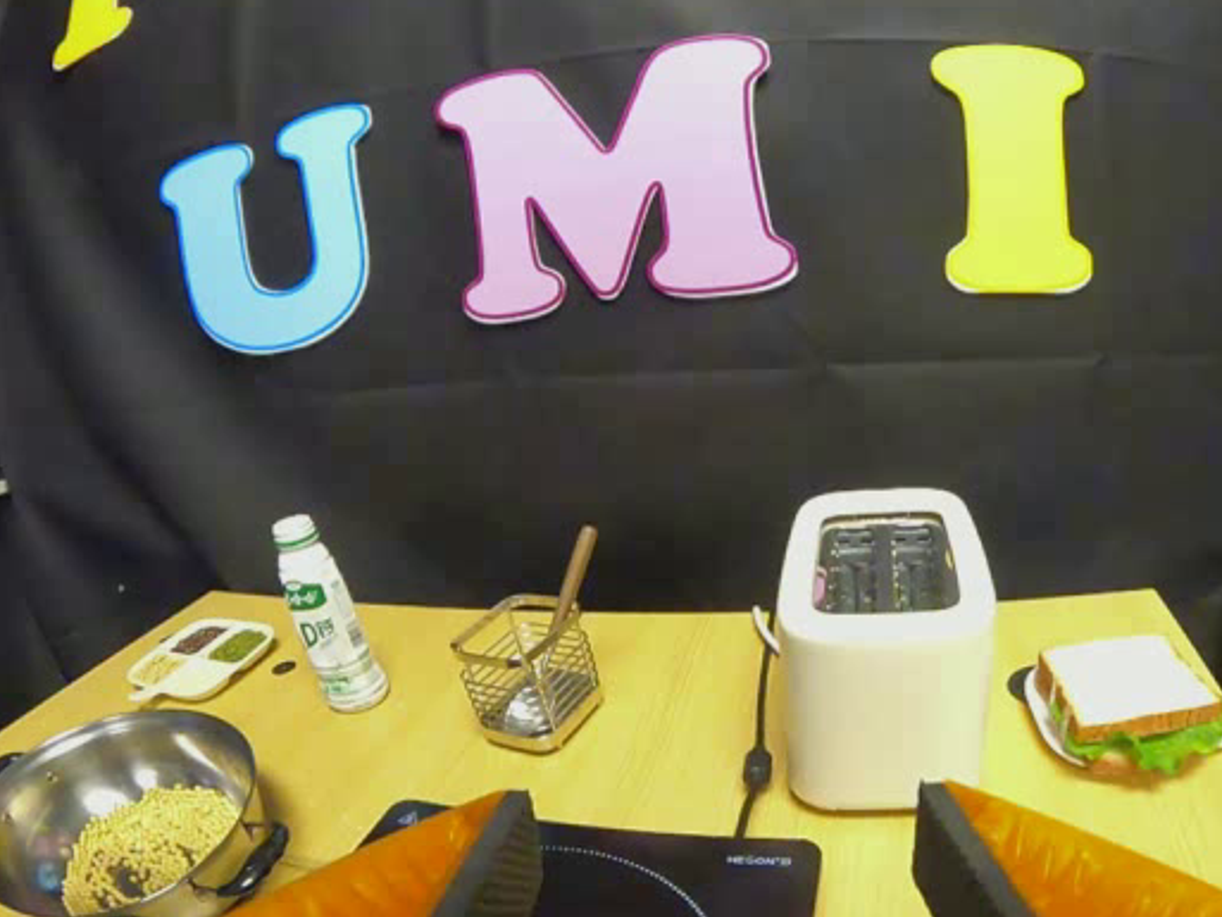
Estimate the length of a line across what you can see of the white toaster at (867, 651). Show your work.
True span ≈ 11.4 cm
Edge pixels: (777, 651), (992, 651)
Span in pixels = 992 - 777 = 215 px
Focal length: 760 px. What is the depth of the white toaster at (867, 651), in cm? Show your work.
Distance from the camera = focal length × true span / span in pixels = 760 × 11.4 / 215 = 40.3 cm
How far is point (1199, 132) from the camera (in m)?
0.63
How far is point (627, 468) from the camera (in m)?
0.82
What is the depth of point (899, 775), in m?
0.40
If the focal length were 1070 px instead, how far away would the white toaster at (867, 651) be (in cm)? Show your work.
Distance from the camera = focal length × true span / span in pixels = 1070 × 11.4 / 215 = 56.7 cm
